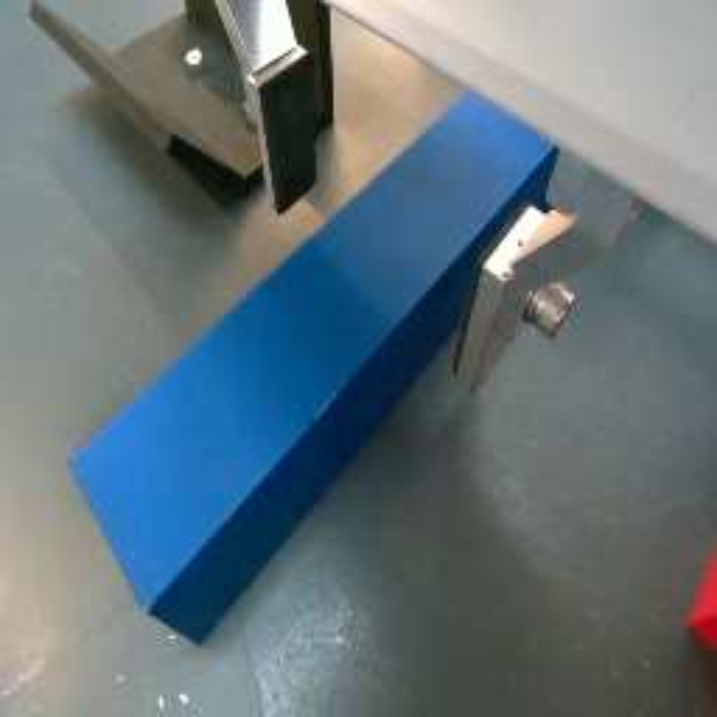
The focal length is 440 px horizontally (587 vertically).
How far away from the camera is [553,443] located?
0.14m

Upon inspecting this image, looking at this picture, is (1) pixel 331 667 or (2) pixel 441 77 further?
(2) pixel 441 77

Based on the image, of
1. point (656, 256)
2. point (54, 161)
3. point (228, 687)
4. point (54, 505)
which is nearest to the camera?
point (228, 687)

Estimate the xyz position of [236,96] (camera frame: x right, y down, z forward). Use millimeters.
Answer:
(-58, -100, 221)

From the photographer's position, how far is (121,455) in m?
0.10

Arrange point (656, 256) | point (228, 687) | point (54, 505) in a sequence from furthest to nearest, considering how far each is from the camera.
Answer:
1. point (656, 256)
2. point (54, 505)
3. point (228, 687)

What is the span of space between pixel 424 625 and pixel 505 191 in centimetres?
10.4

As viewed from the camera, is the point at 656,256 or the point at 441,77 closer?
the point at 656,256

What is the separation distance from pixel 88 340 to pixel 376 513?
0.393ft

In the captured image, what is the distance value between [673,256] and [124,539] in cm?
20.9

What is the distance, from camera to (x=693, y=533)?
0.13m

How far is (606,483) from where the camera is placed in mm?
137

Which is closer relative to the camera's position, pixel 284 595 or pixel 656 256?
pixel 284 595

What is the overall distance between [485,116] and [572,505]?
0.347ft

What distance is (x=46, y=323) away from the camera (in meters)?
0.17

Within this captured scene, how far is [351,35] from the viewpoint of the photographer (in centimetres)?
25.6

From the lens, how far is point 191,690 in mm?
116

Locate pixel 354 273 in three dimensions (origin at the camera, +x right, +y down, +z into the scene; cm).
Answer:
(0.1, -1.9, 12.9)

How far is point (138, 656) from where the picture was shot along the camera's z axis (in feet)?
0.39

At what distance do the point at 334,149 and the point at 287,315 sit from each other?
111 millimetres

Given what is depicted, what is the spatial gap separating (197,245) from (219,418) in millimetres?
96

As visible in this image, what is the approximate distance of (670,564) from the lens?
0.415ft

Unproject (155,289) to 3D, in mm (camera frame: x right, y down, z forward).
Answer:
(-79, -21, 176)
